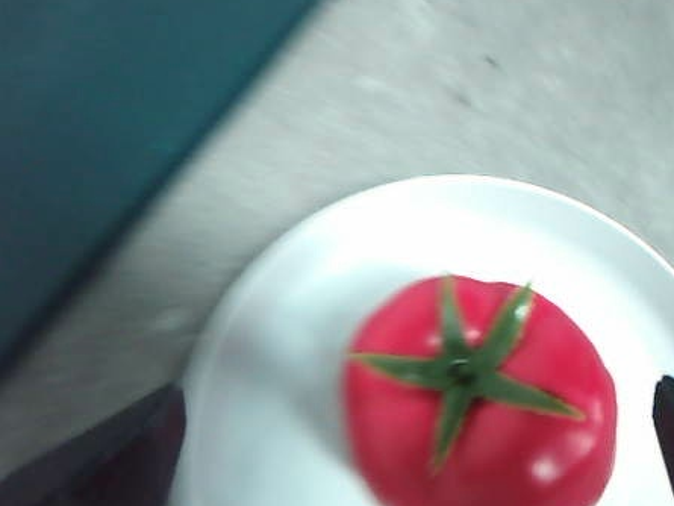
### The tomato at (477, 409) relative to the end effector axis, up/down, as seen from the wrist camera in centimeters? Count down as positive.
3.4

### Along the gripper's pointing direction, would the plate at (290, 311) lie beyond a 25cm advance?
no

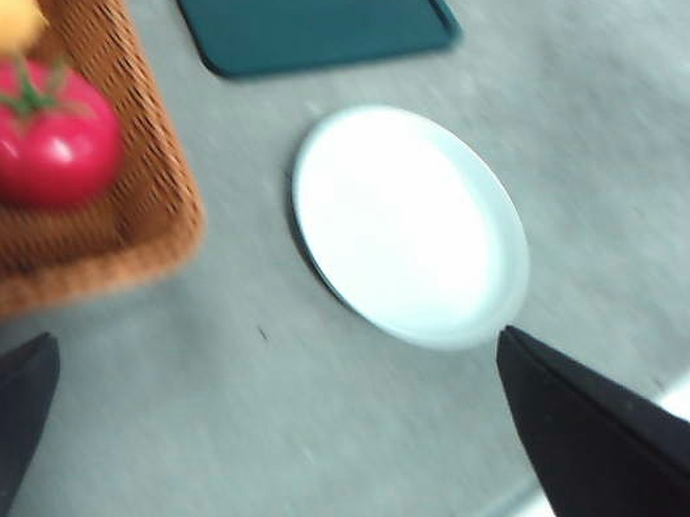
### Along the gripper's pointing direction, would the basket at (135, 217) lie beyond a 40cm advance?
no

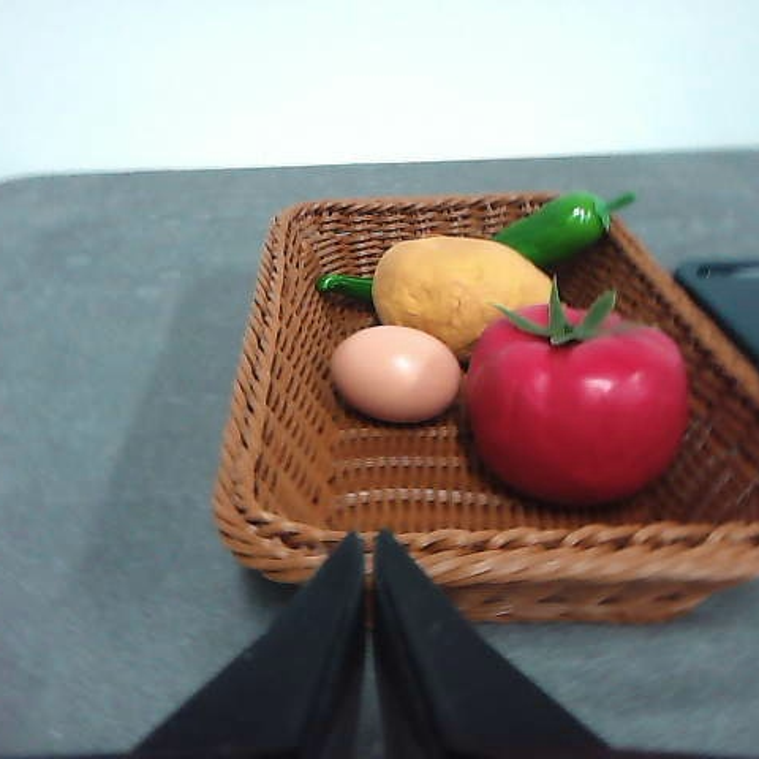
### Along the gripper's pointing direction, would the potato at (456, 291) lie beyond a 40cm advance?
no

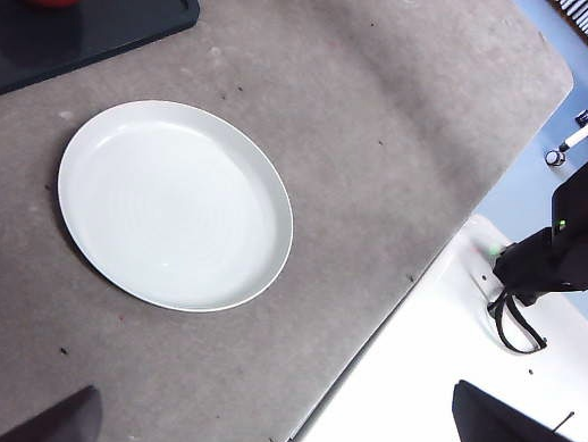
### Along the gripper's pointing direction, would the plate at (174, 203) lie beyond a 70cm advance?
no

